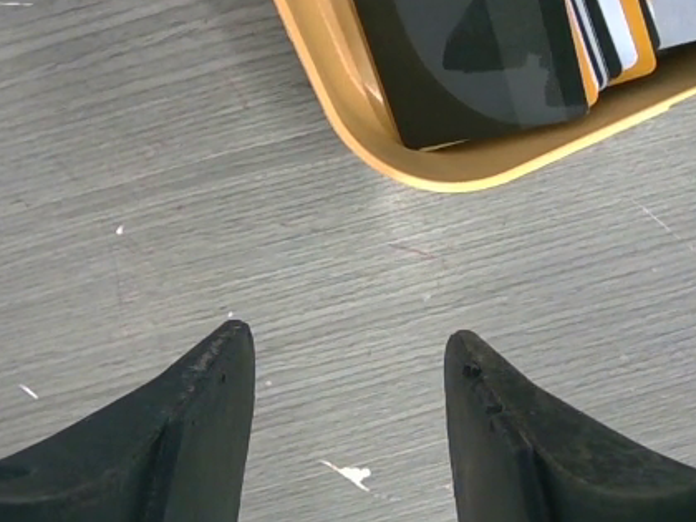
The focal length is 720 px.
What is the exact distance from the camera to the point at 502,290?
0.250 meters

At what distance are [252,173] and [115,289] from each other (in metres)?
0.061

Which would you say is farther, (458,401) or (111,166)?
(111,166)

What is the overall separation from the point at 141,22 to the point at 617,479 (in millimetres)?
186

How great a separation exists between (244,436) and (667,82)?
14.4 centimetres

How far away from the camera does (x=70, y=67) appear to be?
0.683ft

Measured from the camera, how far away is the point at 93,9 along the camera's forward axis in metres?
0.202

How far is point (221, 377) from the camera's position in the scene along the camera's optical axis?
0.111 m

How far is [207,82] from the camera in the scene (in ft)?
0.699

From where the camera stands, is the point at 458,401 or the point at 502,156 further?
the point at 502,156

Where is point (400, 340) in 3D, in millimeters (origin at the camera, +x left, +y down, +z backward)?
(-19, 28, -255)

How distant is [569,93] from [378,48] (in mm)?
53

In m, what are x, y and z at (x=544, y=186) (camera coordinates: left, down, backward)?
(-0.065, -0.025, -0.236)

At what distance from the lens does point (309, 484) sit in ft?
0.910

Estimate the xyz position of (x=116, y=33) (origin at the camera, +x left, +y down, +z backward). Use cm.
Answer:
(6.6, -6.5, -20.6)

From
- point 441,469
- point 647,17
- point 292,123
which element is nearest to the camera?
point 647,17

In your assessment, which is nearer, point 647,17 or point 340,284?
point 647,17

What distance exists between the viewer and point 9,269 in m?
0.232

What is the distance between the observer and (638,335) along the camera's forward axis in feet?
0.862

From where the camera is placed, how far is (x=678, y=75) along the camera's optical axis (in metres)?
0.190

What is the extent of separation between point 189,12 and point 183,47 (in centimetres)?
1.0

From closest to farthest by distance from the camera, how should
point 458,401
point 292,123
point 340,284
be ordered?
point 458,401
point 292,123
point 340,284
